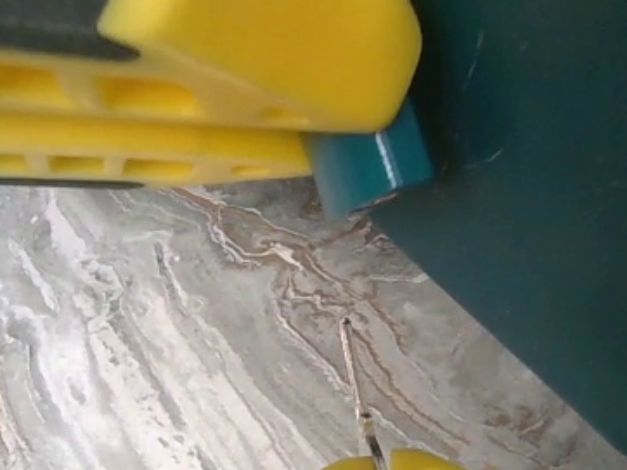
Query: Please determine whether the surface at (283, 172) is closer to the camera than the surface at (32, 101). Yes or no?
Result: no
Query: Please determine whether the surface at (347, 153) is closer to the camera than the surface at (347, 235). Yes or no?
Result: yes
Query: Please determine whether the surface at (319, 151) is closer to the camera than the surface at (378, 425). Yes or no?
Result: yes
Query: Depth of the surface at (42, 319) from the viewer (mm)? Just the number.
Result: 197
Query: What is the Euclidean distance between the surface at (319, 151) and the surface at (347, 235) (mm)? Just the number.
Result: 88
